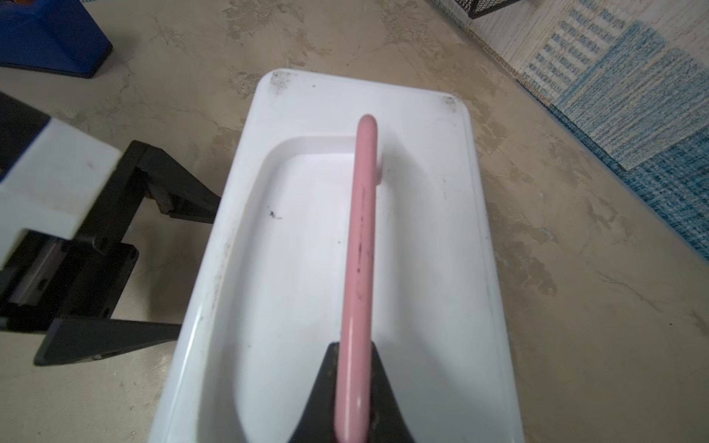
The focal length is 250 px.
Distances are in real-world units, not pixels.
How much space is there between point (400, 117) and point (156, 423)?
0.171m

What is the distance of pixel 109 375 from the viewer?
7.53 inches

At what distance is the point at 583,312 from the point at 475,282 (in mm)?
221

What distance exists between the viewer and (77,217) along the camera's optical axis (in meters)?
0.131

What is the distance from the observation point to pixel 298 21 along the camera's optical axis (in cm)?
39.2

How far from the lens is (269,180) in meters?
0.135

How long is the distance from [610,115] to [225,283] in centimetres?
48.4

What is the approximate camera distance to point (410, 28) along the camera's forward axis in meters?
0.411

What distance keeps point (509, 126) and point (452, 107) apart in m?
0.239

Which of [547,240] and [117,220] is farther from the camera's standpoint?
[547,240]

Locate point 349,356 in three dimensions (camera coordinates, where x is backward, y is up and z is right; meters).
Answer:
(-0.066, -0.034, 0.000)

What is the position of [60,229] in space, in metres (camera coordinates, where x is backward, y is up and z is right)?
(-0.128, -0.006, -0.149)

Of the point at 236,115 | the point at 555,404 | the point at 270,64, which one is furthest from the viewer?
the point at 270,64

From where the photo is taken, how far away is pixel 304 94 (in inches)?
5.95

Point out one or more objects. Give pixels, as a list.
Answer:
- pink handle [360, 230]

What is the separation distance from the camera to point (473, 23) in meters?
0.433

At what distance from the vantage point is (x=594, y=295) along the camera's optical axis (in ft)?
0.828
